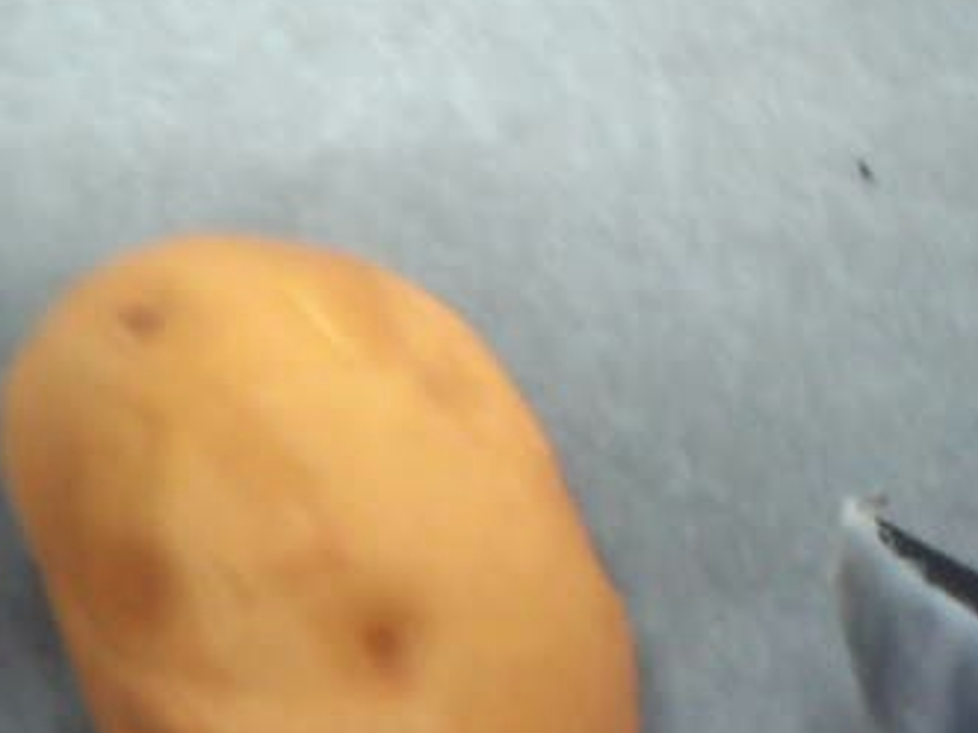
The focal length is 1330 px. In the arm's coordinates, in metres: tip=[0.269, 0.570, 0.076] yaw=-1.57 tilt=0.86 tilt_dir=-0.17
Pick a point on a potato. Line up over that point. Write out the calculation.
Potato: at (320, 604)
Going straight down, the gripper lands at: (400, 542)
Gap right in the picture ≈ -0.008 m
Gap up in the picture ≈ -0.007 m
Picture right, in the arm's axes = (cos(yaw), sin(yaw)) = (cos(-1.57), sin(-1.57)) = (0.001, -1.000)
Picture up, in the arm's axes = (-sin(yaw), cos(yaw)) = (1.000, 0.001)
Move = gap right * picture right + gap up * picture up = -0.008 * (0.001, -1.000) + (-0.007) * (1.000, 0.001) = (-0.007, 0.008) m
New position = tip + move = (0.269, 0.570) + (-0.007, 0.008) = (0.262, 0.578) m
Length of the move = sqrt((-0.007)^2 + 0.008^2) = 0.011 m
Already lined up (within 0.02 m)? 0.011 < 0.02, so yes
